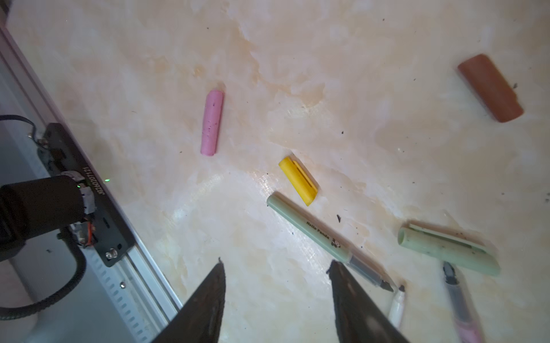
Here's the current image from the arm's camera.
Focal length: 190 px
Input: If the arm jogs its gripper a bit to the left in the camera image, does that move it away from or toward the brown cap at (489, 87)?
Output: Away from
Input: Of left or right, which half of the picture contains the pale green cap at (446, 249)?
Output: Right
